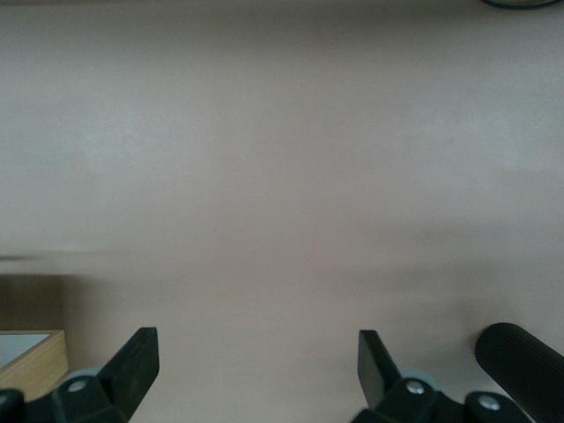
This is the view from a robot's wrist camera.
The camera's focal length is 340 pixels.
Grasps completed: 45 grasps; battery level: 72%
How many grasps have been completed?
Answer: 45 grasps
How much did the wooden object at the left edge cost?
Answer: Can't tell from the photo
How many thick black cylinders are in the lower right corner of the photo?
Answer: Just one
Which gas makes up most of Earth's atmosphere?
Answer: Nitrogen
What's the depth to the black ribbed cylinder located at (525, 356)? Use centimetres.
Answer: 47.0 centimetres
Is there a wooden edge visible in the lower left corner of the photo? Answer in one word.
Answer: Yes
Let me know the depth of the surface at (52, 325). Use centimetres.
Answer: 57.5 centimetres
